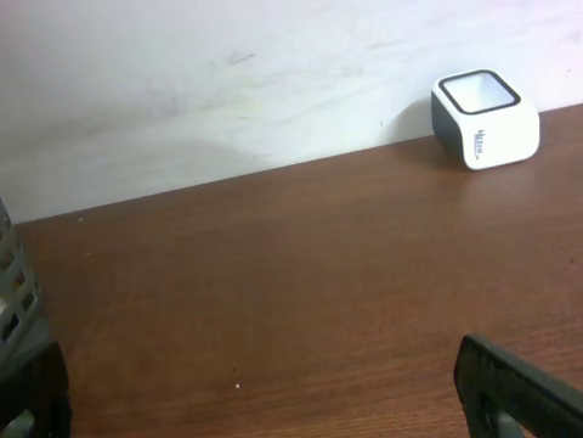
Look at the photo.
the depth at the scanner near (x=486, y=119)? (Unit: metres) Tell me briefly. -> Around 0.476 m.
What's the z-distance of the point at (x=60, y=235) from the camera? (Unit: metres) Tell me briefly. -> Around 0.582 m.
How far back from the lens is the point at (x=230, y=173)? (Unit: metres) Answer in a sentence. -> That's 0.634 m.
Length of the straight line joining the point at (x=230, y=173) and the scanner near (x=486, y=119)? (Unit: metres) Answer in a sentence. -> They're about 0.366 m apart.
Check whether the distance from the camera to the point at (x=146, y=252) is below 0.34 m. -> nope
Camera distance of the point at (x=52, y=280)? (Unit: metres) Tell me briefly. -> Around 0.471 m.
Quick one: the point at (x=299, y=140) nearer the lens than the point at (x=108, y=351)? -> nope
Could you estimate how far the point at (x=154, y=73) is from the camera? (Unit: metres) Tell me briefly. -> 0.553 m, roughly.
